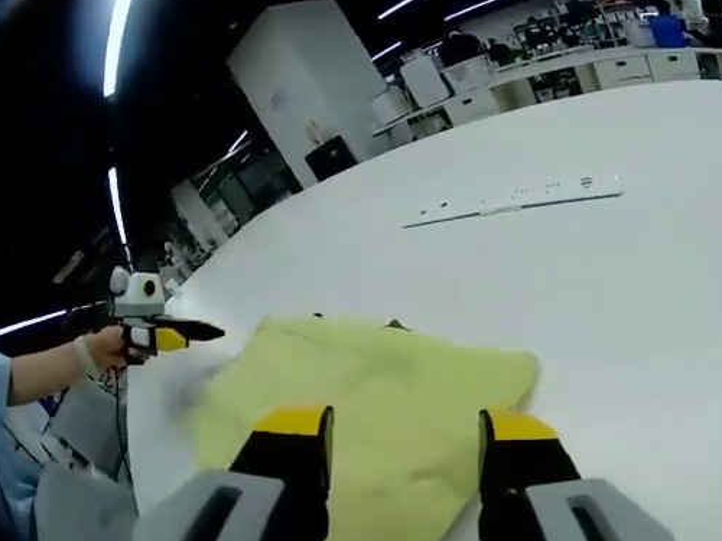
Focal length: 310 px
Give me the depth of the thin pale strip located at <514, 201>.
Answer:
31.6cm
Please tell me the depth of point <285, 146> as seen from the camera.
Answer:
299.2cm
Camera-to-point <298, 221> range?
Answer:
89.2cm
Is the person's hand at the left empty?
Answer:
No, it's holding a device.
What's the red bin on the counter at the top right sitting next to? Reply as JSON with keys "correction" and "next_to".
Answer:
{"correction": "the bin is blue, not red", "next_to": "a whitish bucket"}
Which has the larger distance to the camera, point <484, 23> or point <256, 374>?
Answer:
point <484, 23>
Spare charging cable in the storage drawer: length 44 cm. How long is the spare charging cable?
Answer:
The spare charging cable is 44 cm long.
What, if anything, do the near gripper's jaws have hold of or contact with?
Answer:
Possibly the yellow cloth; contact isn't clear.
